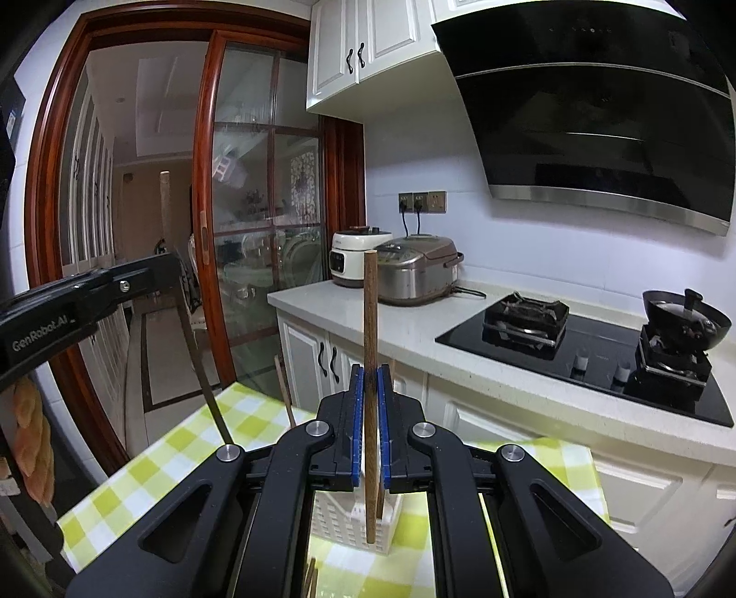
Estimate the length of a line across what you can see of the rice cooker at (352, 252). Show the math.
True size ≈ 27.4 cm
Endpoints: (334, 281), (369, 227)
Size in the image = √((369 − 334)² + (281 − 227)²) = 64 px
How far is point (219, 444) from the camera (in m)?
0.440
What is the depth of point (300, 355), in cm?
110.0
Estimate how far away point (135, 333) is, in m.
2.804
